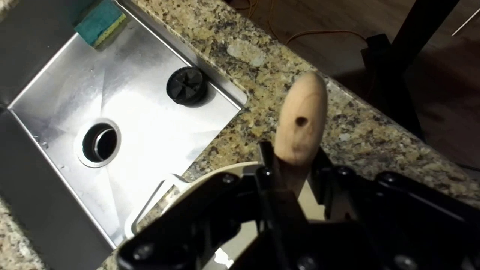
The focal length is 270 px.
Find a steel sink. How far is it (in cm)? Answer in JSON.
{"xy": [149, 138], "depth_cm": 59.3}
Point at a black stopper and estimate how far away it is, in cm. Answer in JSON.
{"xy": [186, 85], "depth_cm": 56.7}
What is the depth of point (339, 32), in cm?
126.0
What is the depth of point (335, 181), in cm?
13.3
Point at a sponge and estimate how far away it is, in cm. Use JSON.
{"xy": [98, 23], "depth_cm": 65.2}
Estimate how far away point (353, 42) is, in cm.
123.8
